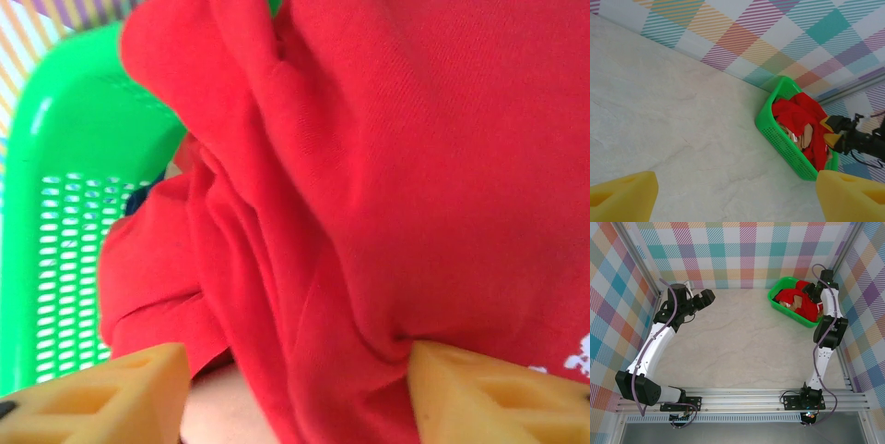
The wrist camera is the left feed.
**Question:** So is the red t-shirt seen at (369, 185) further from the camera than 2 inches, would you say? (Y/N)
**Answer:** Y

**Question:** So is the spot at (434, 147) further from the camera than 6.5 inches, would you say? (Y/N)
**Answer:** N

**Question:** So is the spot at (166, 158) further from the camera than 20 inches, would you say? (Y/N)
**Answer:** N

**Question:** So is the spot at (17, 153) further from the camera than 4 inches, would you say? (Y/N)
**Answer:** Y

